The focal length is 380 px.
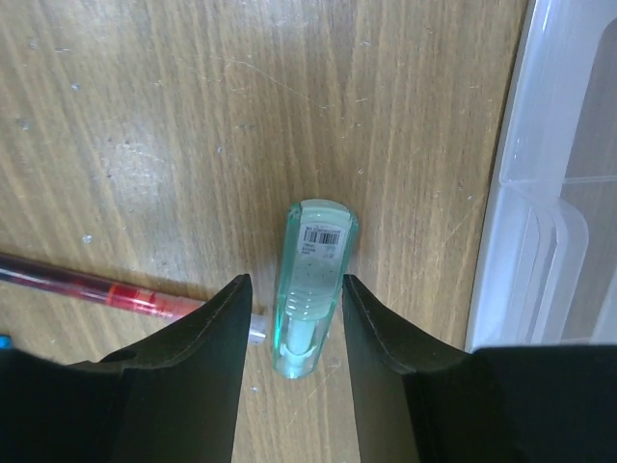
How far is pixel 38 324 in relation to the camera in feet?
0.53

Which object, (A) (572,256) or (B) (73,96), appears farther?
(A) (572,256)

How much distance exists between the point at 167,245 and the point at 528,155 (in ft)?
0.48

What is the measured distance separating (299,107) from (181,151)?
46 millimetres

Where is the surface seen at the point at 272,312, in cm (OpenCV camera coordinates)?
(-1.7, 3.5, 17.0)

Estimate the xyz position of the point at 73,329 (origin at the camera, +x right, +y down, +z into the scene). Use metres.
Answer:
(-0.104, 0.042, 0.164)

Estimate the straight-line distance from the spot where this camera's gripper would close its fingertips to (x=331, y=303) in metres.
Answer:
0.02

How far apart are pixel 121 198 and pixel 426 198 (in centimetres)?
11.9

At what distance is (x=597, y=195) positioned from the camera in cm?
16.2

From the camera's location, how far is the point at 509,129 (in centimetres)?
14.1

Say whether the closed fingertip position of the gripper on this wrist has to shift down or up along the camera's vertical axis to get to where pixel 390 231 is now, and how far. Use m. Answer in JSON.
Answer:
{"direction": "up", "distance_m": 0.020}

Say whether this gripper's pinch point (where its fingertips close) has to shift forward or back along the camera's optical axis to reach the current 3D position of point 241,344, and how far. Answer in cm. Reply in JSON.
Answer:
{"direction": "back", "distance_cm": 2.5}

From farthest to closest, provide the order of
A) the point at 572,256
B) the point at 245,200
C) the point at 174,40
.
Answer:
the point at 572,256 → the point at 245,200 → the point at 174,40

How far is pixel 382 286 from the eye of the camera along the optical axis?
0.558 ft

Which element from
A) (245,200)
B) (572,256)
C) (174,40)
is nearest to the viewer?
(174,40)

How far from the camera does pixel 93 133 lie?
13.2 cm

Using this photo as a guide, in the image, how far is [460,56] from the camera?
13.3cm

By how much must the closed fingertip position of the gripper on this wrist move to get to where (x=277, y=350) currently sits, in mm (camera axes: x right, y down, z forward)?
(-9, 33, 21)

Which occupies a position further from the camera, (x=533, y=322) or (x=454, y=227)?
(x=533, y=322)

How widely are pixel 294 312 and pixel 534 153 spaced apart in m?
0.12

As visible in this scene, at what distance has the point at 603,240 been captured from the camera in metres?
0.17

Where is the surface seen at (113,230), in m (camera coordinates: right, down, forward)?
(-0.077, -0.001, 0.147)

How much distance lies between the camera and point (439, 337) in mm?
185

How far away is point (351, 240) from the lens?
0.15m

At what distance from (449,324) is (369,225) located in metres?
0.07

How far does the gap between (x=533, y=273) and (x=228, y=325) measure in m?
0.14

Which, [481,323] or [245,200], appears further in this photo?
[481,323]
